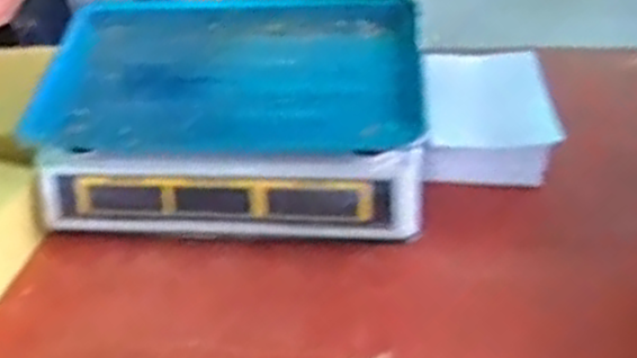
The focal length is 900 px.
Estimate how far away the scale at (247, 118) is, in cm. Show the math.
Opposite edges: (17, 126), (425, 126)
Physical size ~ 37.7 cm
Apparent size = 425 - 17 = 408 px
Depth = focal length * physical size / apparent size = 900 * 37.7 / 408 = 83.2 cm
